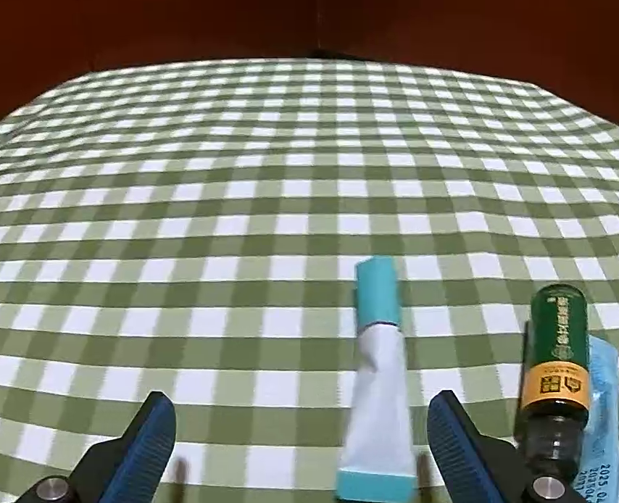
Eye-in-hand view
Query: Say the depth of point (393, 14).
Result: 62.8 inches
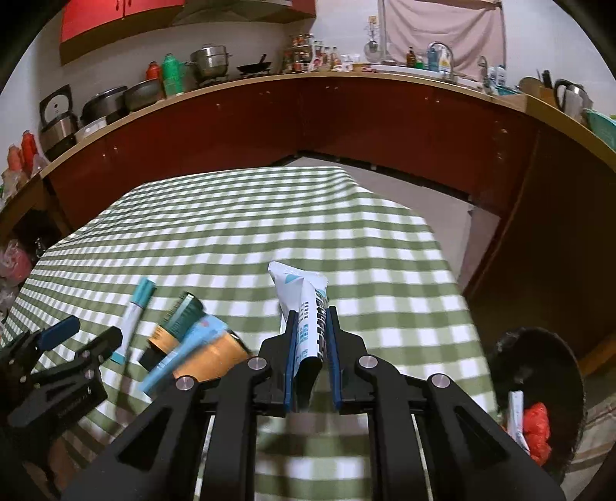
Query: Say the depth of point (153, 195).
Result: 15.9 inches
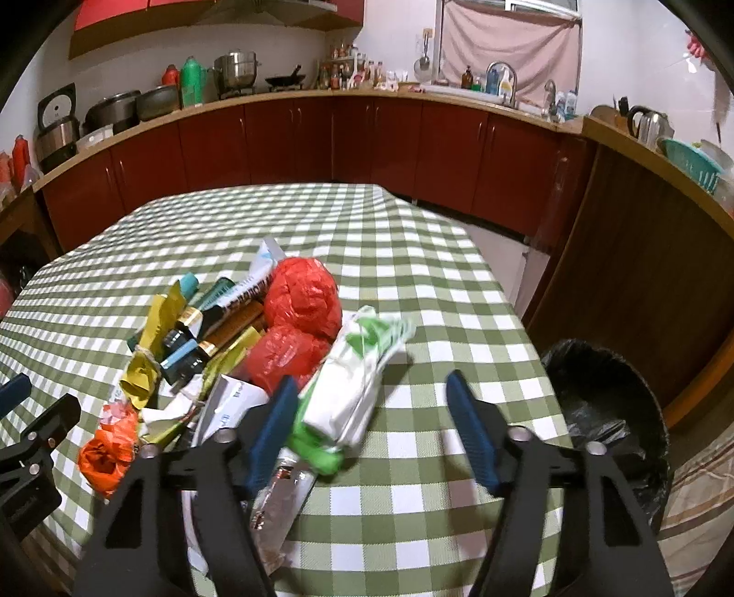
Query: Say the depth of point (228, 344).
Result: 5.8 inches
